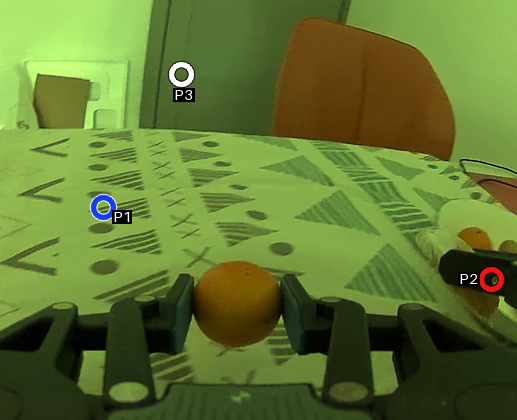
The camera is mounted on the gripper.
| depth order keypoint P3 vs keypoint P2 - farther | keypoint P3 |
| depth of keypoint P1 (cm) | 27.7 |
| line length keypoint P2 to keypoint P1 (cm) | 26.7 |
